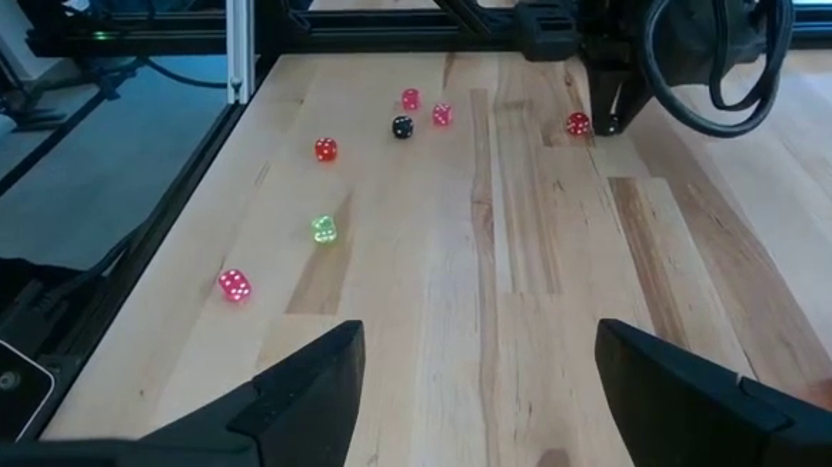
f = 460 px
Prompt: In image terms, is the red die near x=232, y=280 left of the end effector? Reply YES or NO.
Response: YES

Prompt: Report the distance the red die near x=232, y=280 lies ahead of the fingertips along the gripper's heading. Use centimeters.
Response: 15.5

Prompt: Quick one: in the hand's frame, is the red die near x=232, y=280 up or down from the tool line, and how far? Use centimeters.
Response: down: 5.4

